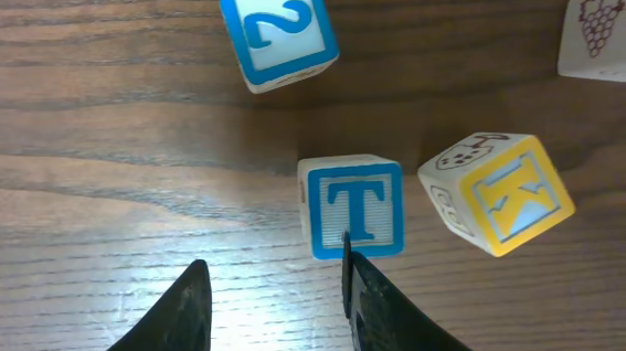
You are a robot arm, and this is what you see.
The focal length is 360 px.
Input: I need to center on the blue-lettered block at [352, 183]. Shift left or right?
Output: Hmm, right.
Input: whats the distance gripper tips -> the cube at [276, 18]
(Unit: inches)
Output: approx 3.1 in
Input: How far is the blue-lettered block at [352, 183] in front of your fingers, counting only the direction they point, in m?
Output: 0.027 m ahead.
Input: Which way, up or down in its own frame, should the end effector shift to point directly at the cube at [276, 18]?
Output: It's up in the gripper's frame.
